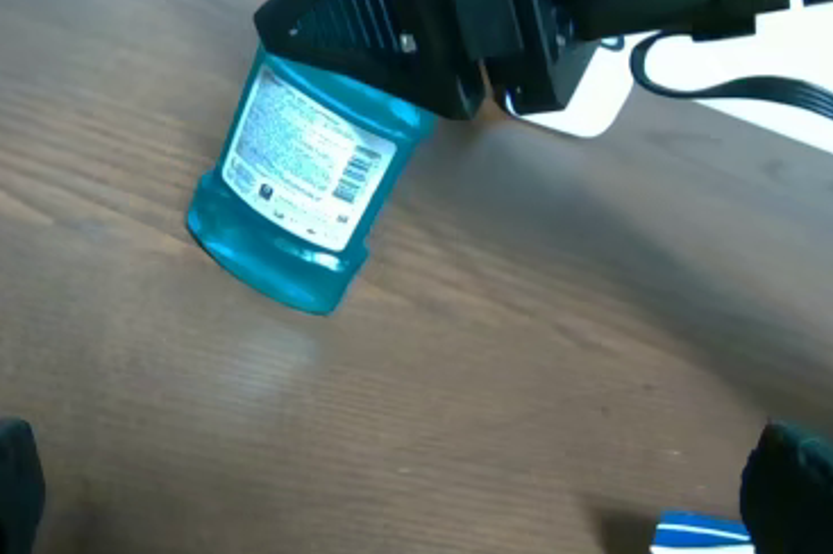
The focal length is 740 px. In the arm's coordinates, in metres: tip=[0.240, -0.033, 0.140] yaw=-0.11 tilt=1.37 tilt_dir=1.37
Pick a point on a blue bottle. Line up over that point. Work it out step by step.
Blue bottle: pixel (325, 135)
Spot straight below the gripper: below the picture
Gap right in the picture ~ 0.004 m
Gap up in the picture ~ 0.173 m
Picture right, in the arm's axes = (cos(yaw), sin(yaw)) = (cos(-0.11), sin(-0.11)) = (0.994, -0.110)
Picture up, in the arm's axes = (-sin(yaw), cos(yaw)) = (0.110, 0.994)
Move = gap right * picture right + gap up * picture up = 0.004 * (0.994, -0.110) + 0.173 * (0.110, 0.994) = (0.023, 0.172) m
Target = tip + move = (0.240, -0.033) + (0.023, 0.172) = (0.263, 0.139) m
Length of the move = sqrt(0.023**2 + 0.172**2) = 0.174 m
Lined up before moving (within 0.02 m)? 0.174 >= 0.02, so no
